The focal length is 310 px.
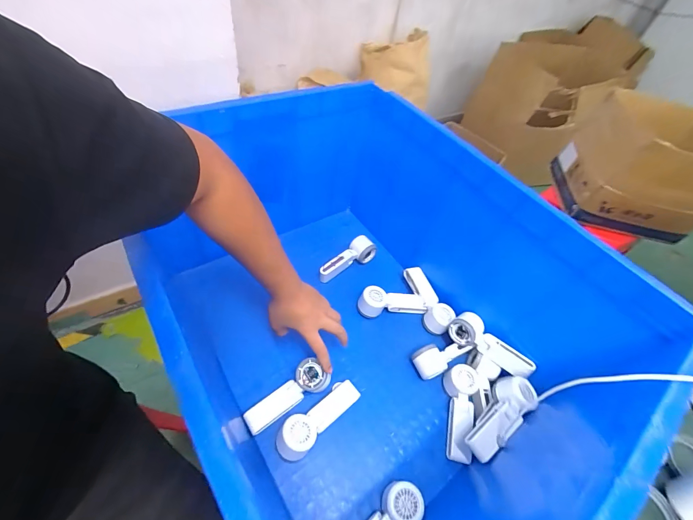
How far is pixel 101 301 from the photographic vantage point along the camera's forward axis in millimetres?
1100

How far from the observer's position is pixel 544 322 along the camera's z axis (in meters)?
0.57

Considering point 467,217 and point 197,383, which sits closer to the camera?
point 197,383

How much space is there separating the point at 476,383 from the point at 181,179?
620mm

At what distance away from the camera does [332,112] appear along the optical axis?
0.65m

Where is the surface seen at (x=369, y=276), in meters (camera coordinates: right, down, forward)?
(0.060, 0.042, 0.804)

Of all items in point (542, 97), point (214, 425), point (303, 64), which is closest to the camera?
point (214, 425)

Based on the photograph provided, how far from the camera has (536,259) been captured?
1.789 ft

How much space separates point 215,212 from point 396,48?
133.3 cm

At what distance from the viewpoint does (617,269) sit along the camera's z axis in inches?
17.20

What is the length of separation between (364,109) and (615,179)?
2.213 feet

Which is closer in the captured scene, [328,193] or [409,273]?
[409,273]

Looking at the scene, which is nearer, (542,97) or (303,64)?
(303,64)

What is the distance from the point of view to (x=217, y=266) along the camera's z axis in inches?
28.35

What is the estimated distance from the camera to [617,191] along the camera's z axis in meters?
0.81

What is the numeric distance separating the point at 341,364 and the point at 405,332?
0.17m

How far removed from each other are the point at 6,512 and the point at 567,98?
2.03 m

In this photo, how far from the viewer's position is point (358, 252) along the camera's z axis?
0.78 m

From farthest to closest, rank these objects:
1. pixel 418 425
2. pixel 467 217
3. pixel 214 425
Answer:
pixel 467 217 → pixel 418 425 → pixel 214 425

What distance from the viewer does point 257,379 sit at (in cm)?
61.0

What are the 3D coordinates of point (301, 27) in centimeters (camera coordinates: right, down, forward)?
(-15.9, -81.7, 109.9)

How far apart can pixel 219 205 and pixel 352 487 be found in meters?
0.49

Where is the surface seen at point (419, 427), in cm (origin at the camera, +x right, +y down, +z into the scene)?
(13.8, 31.9, 59.8)
